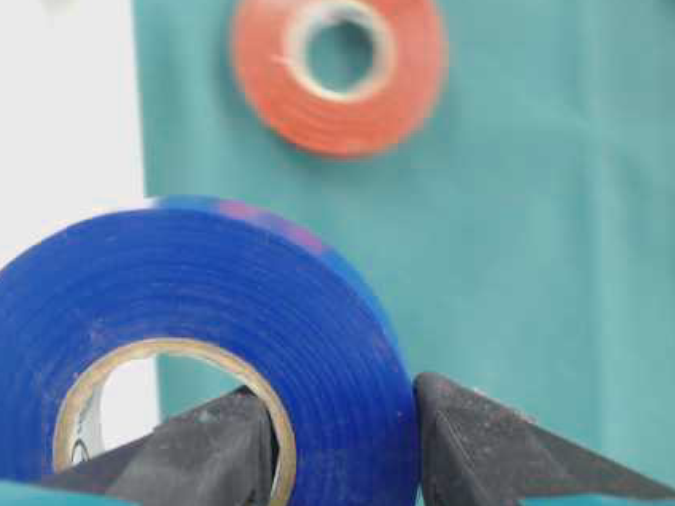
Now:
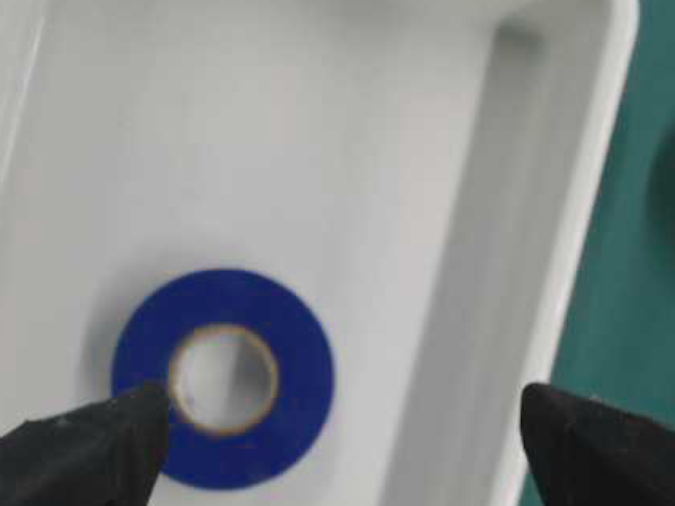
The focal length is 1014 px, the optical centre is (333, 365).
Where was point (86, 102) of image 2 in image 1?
out of view
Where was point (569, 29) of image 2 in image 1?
out of view
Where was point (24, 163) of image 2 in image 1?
out of view
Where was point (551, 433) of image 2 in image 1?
on the gripper
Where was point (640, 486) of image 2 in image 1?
on the gripper
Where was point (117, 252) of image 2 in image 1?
out of view
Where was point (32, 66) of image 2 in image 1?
out of view
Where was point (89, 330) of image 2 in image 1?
out of view
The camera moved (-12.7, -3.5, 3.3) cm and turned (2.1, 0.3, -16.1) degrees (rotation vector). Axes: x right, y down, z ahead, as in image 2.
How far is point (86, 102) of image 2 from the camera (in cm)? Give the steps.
Same point in image 1: out of view, so can't triangulate
Depth ≈ 36.2 cm
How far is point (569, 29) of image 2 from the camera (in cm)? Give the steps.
Same point in image 1: out of view, so can't triangulate
Depth ≈ 34.1 cm
